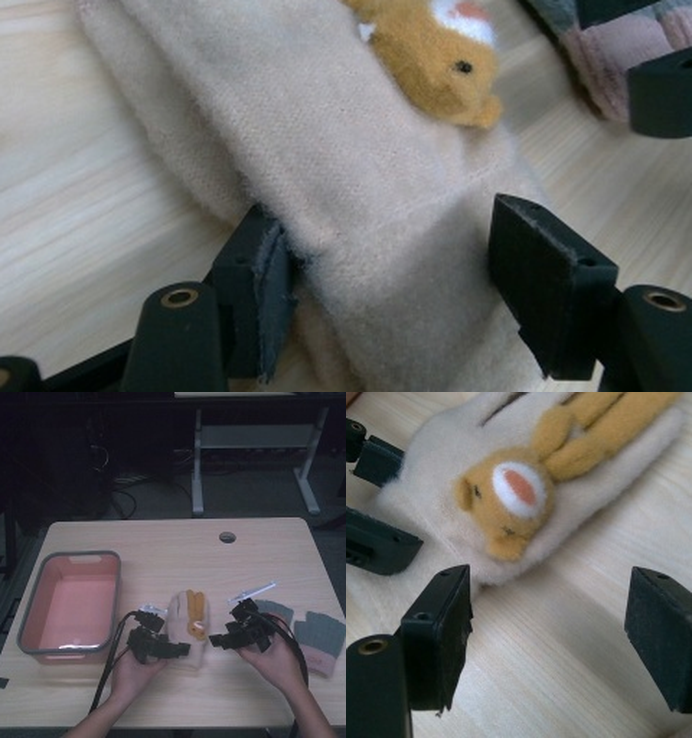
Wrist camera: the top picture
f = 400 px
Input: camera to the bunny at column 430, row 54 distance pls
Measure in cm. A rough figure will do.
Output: 9
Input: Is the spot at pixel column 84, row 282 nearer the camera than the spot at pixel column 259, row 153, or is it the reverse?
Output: spot at pixel column 259, row 153
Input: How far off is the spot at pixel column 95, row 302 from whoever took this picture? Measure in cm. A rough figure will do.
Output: 10
